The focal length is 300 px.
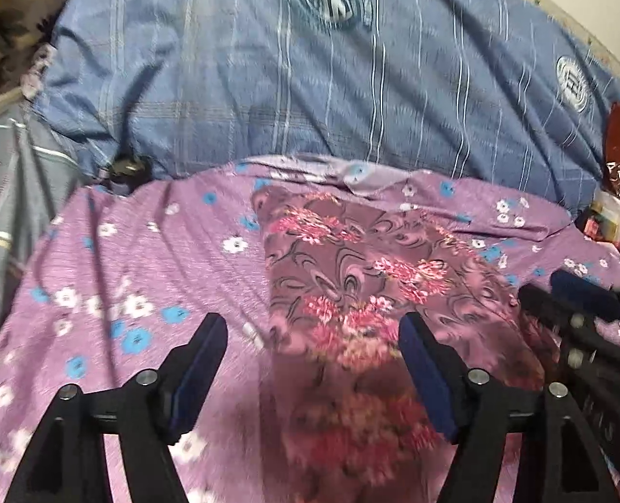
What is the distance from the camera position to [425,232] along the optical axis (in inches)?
10.52

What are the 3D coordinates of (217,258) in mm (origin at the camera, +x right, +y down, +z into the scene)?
(-86, 7, 270)

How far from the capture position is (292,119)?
1.233 ft

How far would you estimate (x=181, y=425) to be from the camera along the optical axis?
0.07 m

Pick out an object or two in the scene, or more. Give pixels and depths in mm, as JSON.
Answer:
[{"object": "blue quilt", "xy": [328, 82], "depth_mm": 359}, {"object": "purple sheet", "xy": [100, 290], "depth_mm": 215}, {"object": "garment", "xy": [362, 290], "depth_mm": 211}]

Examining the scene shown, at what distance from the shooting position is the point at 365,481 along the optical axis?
11.7 cm

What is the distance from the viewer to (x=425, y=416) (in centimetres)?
14.2

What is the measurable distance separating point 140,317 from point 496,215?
1.452 feet

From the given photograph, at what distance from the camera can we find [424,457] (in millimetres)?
128

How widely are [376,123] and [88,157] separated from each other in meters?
0.44

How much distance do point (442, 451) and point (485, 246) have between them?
0.28m

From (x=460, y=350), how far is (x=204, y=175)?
1.234ft

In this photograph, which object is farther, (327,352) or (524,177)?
(524,177)

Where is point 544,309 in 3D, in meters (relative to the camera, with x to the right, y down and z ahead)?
(0.115, 0.030, 0.111)

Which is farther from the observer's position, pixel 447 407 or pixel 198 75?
pixel 198 75

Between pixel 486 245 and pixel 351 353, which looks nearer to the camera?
pixel 351 353

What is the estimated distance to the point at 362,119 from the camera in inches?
15.02

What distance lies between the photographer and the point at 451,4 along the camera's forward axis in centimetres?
31.2
